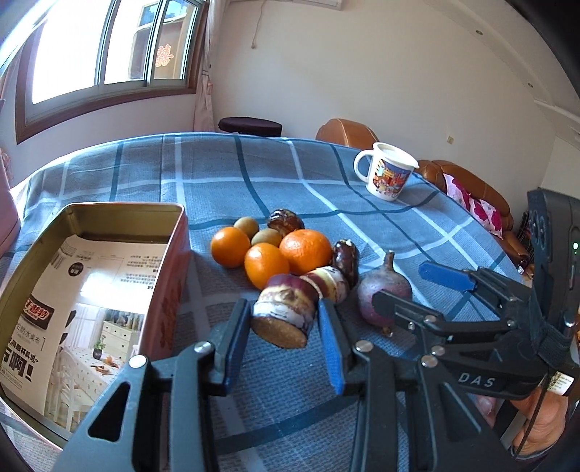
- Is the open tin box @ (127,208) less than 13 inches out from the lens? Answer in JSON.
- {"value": true}
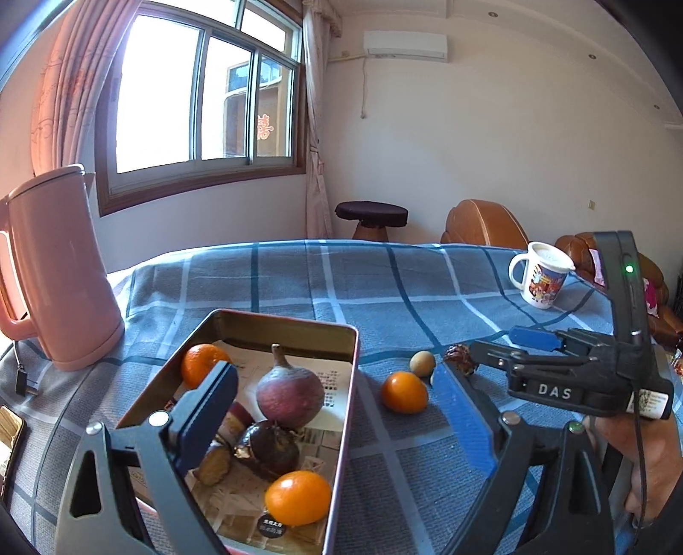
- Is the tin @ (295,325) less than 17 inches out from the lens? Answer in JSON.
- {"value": true}
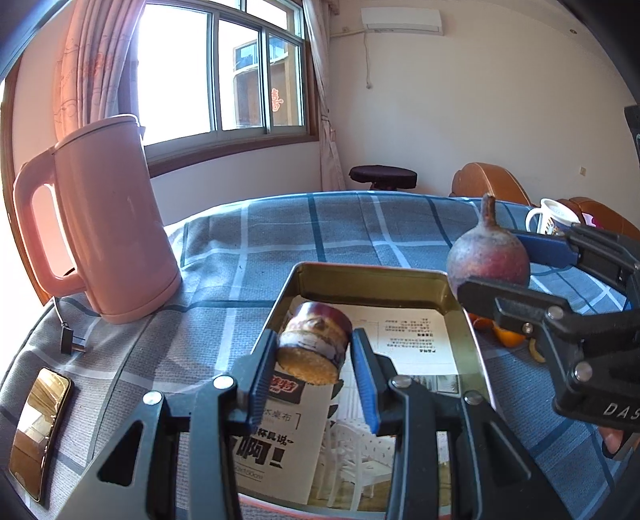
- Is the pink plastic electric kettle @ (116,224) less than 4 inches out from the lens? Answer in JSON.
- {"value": false}
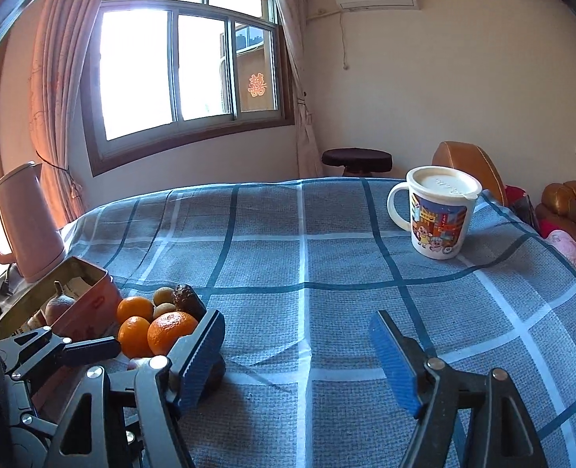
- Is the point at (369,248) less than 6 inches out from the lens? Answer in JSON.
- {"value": false}
